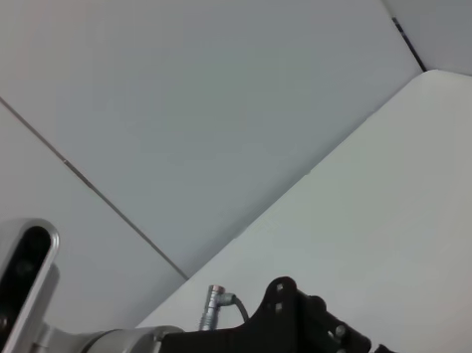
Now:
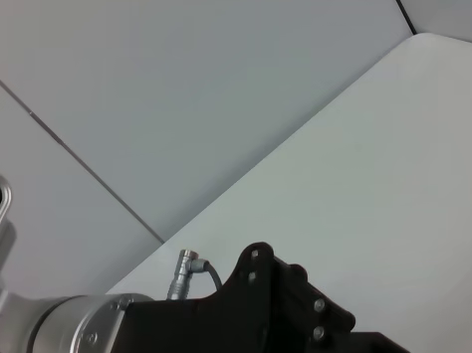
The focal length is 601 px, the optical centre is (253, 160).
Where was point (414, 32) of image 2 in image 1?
[424, 69]
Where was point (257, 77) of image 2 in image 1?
[274, 116]
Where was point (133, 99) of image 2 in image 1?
[158, 142]
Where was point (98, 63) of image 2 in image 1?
[124, 109]
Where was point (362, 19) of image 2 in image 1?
[374, 58]
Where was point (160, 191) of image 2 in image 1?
[185, 229]
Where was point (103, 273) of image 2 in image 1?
[131, 311]
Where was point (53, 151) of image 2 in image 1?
[83, 194]
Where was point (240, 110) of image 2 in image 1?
[259, 149]
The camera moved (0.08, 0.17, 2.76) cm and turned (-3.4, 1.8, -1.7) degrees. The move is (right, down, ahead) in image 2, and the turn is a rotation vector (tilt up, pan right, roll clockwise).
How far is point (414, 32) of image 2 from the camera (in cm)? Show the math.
In image 1: (424, 69)
Lens distortion: small
With the camera's turn undone = (424, 69) rotated by (3.4, -1.8, 1.7) degrees = (409, 38)
Shift in y = 38 - 32 = 6 px, too small to triangulate
Depth by eye: about 74.9 cm
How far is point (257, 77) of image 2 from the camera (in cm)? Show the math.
In image 1: (274, 116)
Lens distortion: small
With the camera's turn undone = (274, 116) rotated by (3.4, -1.8, 1.7) degrees = (257, 80)
Shift in y = 80 - 77 = 3 px, too small to triangulate
Depth by eye: about 69.5 cm
